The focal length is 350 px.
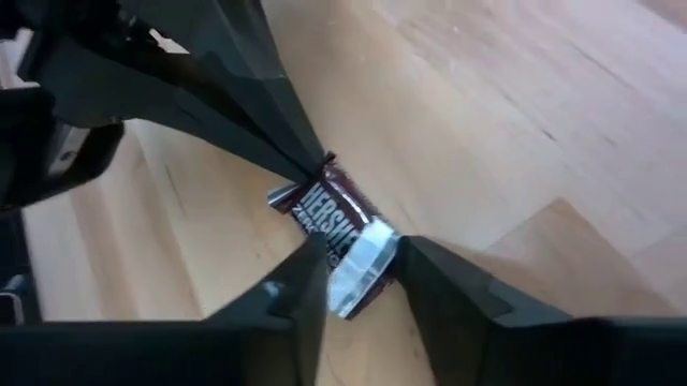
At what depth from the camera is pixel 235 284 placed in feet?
0.419

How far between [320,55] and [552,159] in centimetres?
7.9

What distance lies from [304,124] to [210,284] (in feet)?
0.233

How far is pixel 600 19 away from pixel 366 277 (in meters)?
0.087

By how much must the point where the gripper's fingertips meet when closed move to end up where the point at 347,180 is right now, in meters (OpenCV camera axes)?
(-0.009, -0.022, 0.001)

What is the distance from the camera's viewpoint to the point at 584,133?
0.080 meters

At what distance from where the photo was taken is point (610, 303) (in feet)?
0.244

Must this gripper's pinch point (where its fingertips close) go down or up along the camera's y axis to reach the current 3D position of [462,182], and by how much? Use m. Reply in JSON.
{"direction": "up", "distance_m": 0.021}

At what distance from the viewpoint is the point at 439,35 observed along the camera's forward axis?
100 mm

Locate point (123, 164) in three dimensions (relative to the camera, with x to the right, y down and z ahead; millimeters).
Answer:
(-110, -13, 176)

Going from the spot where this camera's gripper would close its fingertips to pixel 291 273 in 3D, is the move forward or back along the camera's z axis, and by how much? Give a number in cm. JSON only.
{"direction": "back", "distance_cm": 3.3}

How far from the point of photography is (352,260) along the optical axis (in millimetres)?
105

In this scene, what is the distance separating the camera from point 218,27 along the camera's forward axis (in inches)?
3.99

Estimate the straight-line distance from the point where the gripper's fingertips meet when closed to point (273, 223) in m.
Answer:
0.038

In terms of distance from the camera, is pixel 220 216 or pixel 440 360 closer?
pixel 440 360

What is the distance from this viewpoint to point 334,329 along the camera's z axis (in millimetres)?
106

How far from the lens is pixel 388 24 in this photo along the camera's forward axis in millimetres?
109

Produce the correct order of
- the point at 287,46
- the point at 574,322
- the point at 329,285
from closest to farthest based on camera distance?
the point at 574,322 → the point at 329,285 → the point at 287,46

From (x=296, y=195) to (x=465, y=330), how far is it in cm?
7.0

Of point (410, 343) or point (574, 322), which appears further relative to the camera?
point (410, 343)

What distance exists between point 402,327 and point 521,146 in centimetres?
5.7

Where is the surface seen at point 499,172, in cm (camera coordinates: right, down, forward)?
(4.0, -0.5, 8.8)

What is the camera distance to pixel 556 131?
0.083 metres

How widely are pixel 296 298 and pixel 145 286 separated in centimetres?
12.1

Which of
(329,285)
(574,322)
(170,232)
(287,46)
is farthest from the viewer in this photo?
(170,232)

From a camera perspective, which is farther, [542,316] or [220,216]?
[220,216]

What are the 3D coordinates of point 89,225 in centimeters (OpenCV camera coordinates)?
(-13.4, 1.9, 18.5)
